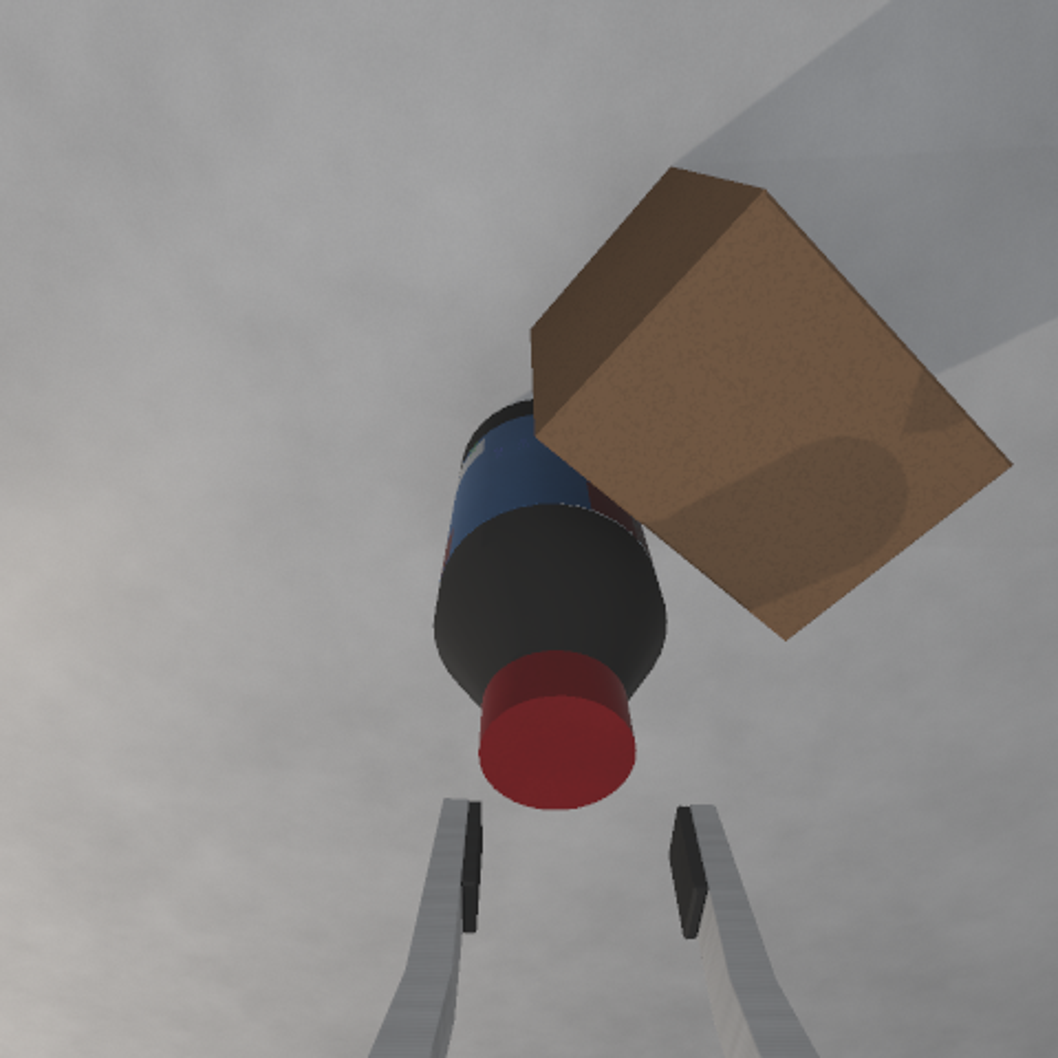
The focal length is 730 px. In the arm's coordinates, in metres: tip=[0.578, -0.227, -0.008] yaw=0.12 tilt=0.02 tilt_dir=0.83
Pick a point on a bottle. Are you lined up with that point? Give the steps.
Bottle: at (545, 618)
Spot straight below the gripper: (570, 743)
Offset right in the image ~ -0.004 m
Offset up in the image ~ 0.014 m
Image right, in the arm's axes = (cos(yaw), sin(yaw)) = (cos(0.12), sin(0.12)) = (0.993, 0.120)
Image up, in the arm's axes = (-sin(yaw), cos(yaw)) = (-0.120, 0.993)
Move = offset right * image right + offset up * image up = -0.004 * (0.993, 0.120) + 0.014 * (-0.120, 0.993) = (-0.006, 0.013) m
New position = tip + move = (0.578, -0.227) + (-0.006, 0.013) = (0.572, -0.214) m
Length of the move = sqrt((-0.006)**2 + 0.013**2) = 0.014 m
Lined up (within 0.02 m)? 0.014 < 0.02, so yes
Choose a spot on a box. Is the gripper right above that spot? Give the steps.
Box: at (750, 402)
Spot straight below the gripper: (570, 743)
Offset right in the image ~ 0.035 m
Offset up in the image ~ 0.055 m
Image right, in the arm's axes = (cos(yaw), sin(yaw)) = (cos(0.12), sin(0.12)) = (0.993, 0.120)
Image up, in the arm's axes = (-sin(yaw), cos(yaw)) = (-0.120, 0.993)
Move = offset right * image right + offset up * image up = 0.035 * (0.993, 0.120) + 0.055 * (-0.120, 0.993) = (0.028, 0.059) m
New position = tip + move = (0.578, -0.227) + (0.028, 0.059) = (0.606, -0.168) m
Length of the move = sqrt(0.028**2 + 0.059**2) = 0.065 m
Lined up (within 0.02 m)? 0.065 >= 0.02, so no
